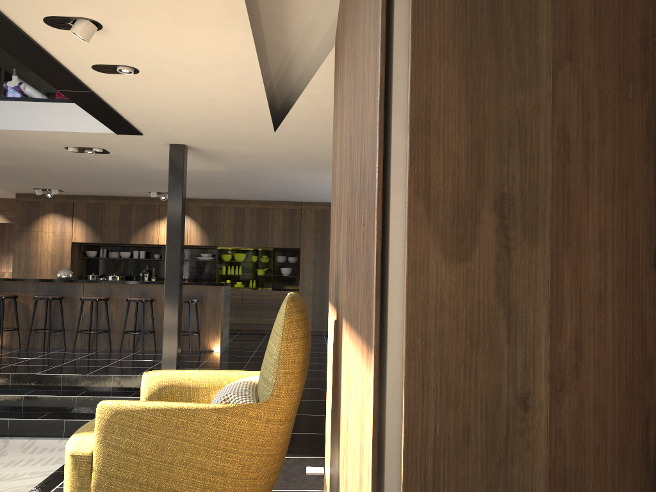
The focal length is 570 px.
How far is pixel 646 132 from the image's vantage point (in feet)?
3.95

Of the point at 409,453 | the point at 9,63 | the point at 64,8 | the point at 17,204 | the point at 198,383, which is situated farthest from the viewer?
the point at 9,63

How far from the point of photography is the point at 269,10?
155 inches

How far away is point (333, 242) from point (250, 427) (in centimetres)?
122

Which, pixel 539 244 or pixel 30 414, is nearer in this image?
pixel 539 244

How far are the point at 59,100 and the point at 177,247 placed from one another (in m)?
2.06

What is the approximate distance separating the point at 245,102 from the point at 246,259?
23.5 ft

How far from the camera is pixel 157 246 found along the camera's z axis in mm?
11914

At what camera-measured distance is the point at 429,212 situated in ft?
3.88

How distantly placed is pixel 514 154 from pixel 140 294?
26.6 feet

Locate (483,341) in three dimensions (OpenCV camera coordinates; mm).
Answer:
(321, 181, 1176)

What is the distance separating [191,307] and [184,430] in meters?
6.61

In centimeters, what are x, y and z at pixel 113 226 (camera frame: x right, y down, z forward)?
(-434, -55, 1147)

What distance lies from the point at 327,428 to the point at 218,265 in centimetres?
901

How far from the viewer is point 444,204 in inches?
46.6

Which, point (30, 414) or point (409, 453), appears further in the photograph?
point (30, 414)

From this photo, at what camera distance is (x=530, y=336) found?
3.87 ft

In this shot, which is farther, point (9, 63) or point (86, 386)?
point (9, 63)

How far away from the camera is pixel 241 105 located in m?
5.10

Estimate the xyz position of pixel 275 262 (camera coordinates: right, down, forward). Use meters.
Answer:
(-1.10, 0.18, 11.96)

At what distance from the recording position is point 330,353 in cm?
309

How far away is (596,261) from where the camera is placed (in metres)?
1.19

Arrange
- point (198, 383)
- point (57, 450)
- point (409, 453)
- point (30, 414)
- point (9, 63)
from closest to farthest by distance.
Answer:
1. point (409, 453)
2. point (198, 383)
3. point (57, 450)
4. point (30, 414)
5. point (9, 63)
